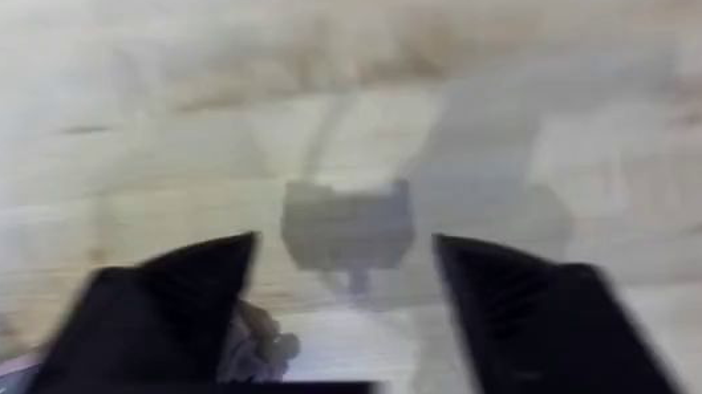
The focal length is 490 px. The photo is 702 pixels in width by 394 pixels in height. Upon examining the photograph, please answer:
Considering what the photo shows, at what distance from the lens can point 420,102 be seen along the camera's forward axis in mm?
294

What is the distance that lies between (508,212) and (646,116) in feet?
0.308

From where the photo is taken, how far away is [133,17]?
30.4cm

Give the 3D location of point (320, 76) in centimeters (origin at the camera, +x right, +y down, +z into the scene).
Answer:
(-1.9, -7.4, 29.8)

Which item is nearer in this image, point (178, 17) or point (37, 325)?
point (178, 17)

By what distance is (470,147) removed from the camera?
0.295 metres

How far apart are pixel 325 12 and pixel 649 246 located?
0.238 metres

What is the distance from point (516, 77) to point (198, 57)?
0.638 feet

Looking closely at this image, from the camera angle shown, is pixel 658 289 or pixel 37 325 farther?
pixel 37 325

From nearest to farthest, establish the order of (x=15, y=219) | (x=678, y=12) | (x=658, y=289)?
(x=678, y=12)
(x=658, y=289)
(x=15, y=219)

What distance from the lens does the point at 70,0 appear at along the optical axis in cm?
30.7

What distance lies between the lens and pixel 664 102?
0.280 m

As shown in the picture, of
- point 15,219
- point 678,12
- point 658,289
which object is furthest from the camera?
point 15,219

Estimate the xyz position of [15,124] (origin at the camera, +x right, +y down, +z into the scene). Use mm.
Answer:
(-227, -49, 324)

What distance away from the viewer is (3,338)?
34.7 cm

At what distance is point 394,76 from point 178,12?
0.460 feet

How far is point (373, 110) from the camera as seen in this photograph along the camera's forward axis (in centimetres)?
29.8

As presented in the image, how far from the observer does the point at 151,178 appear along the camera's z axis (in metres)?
0.319

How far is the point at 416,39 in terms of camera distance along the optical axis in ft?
0.948

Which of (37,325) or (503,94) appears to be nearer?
(503,94)

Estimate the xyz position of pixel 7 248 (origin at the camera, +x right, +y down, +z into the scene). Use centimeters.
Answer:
(-24.3, 3.7, 33.8)

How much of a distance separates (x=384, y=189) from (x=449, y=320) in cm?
9.4
